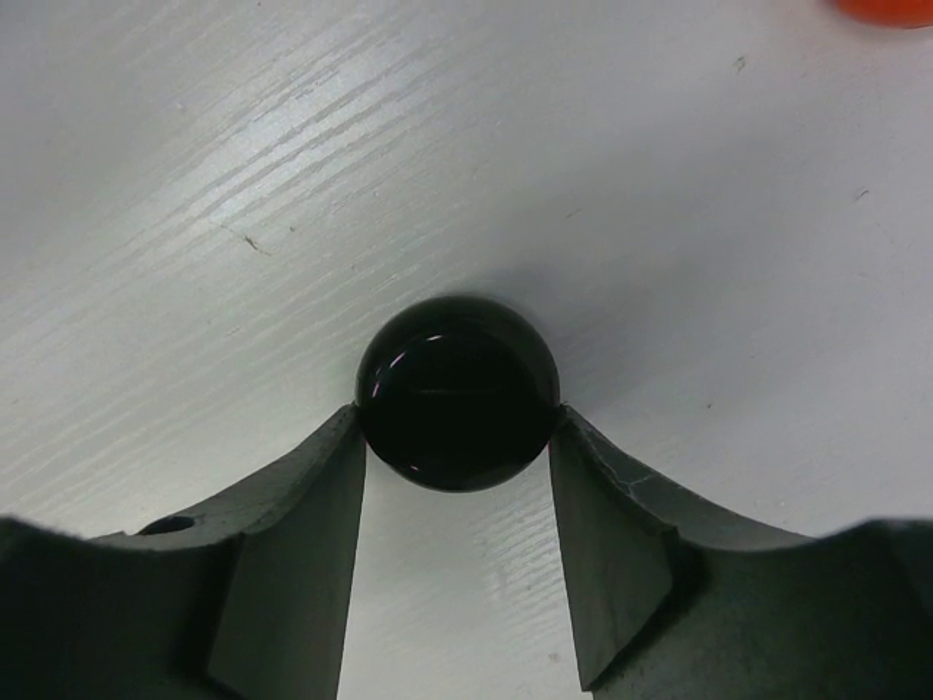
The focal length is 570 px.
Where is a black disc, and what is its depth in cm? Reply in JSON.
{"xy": [458, 390], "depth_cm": 12.7}
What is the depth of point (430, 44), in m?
0.12
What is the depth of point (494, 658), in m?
0.17
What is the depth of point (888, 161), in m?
0.13
